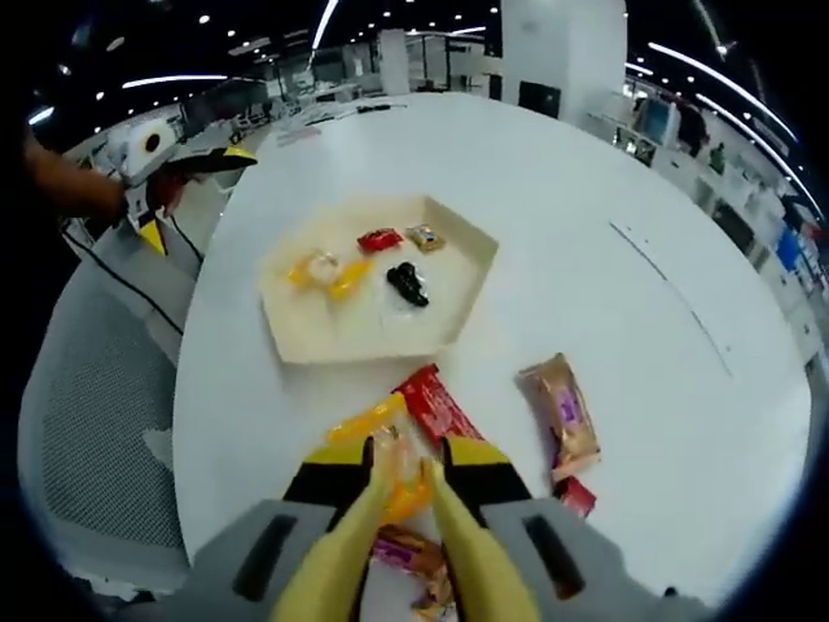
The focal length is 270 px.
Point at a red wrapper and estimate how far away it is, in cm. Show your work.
Location: (438, 403)
Edge pixels: (418, 425), (455, 401)
Apparent size = sqrt((455 - 418)**2 + (425 - 401)**2) = 44 px
Physical size ~ 2.7 cm
Distance from the camera = focal length * physical size / apparent size = 270 * 2.7 / 44 = 16.6 cm
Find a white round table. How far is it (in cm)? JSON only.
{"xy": [622, 170], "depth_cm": 46.1}
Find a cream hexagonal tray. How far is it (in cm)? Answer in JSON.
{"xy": [441, 334], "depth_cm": 20.1}
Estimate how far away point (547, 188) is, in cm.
36.1
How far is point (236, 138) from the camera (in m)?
4.463
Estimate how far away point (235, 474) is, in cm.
14.6
